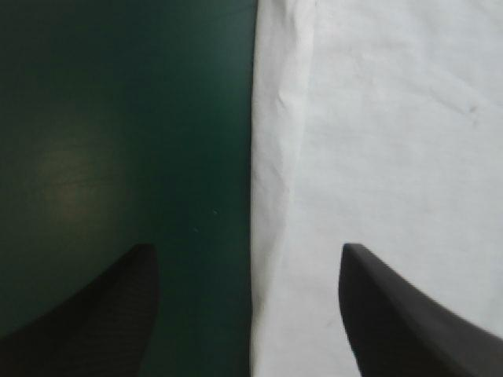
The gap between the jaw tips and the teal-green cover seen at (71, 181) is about 0.120 m.
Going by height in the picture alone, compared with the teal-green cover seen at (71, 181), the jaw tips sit lower.
